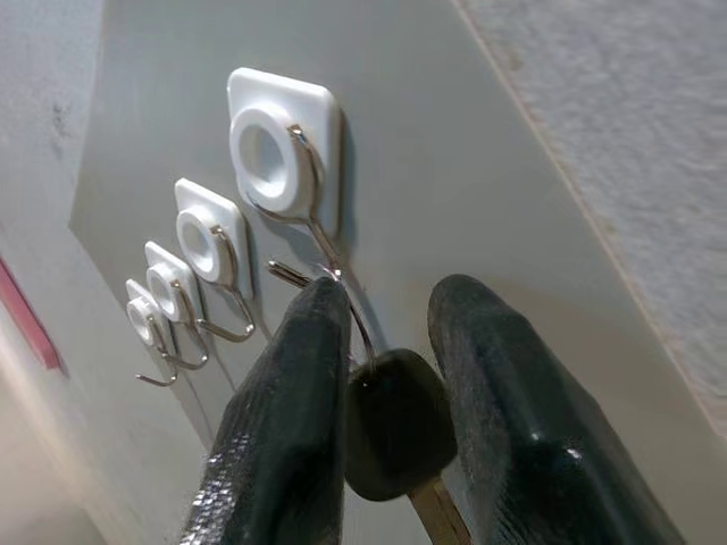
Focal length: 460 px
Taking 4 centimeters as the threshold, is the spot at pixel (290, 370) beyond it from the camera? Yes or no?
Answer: yes
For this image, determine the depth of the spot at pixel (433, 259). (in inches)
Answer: 4.3 inches, roughly.
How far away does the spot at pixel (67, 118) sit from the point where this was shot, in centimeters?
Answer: Maybe 23.3 centimeters.
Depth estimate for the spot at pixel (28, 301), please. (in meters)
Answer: The camera is 0.558 meters from the spot at pixel (28, 301).
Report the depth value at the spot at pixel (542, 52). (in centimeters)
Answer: 7.7 centimeters from the camera.
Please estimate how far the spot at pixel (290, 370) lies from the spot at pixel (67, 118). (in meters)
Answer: Around 0.236 meters, point to point.
